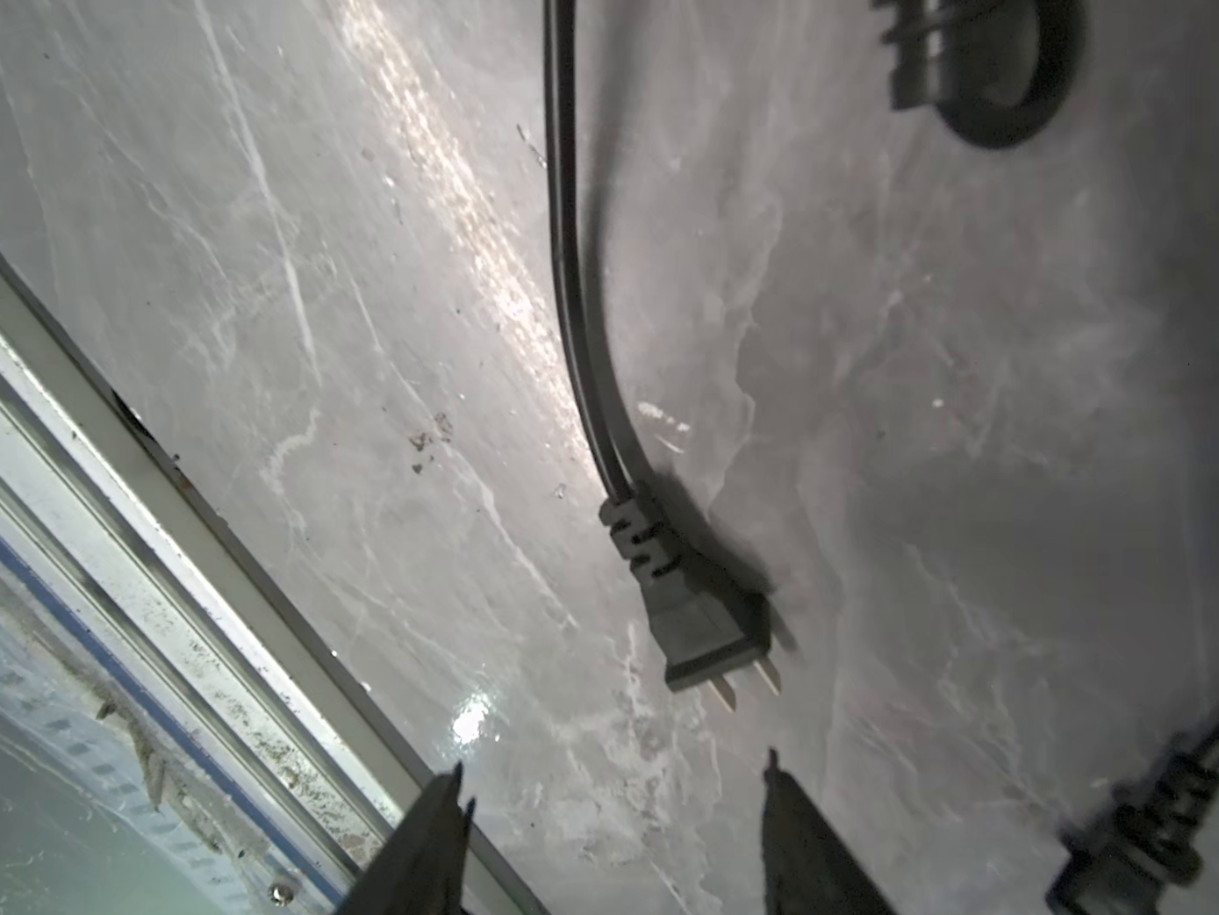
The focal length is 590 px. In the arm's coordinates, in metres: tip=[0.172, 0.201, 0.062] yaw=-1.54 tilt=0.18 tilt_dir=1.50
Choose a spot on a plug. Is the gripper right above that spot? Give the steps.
Plug: at (713, 615)
Spot straight below the gripper: (637, 589)
Offset right in the picture ≈ 0.017 m
Offset up in the picture ≈ 0.004 m
Picture right, in the arm's axes = (cos(yaw), sin(yaw)) = (cos(-1.54), sin(-1.54)) = (0.031, -1.000)
Picture up, in the arm's axes = (-sin(yaw), cos(yaw)) = (1.000, 0.031)
Move = offset right · picture right + offset up · picture up = 0.017 · (0.031, -1.000) + 0.004 · (1.000, 0.031) = (0.005, -0.017) m
Target = tip + move = (0.172, 0.201) + (0.005, -0.017) = (0.177, 0.184) m
Length of the move = √(0.005² + (-0.017)²) = 0.018 m
Lined up (within 0.02 m)? 0.018 < 0.02, so yes
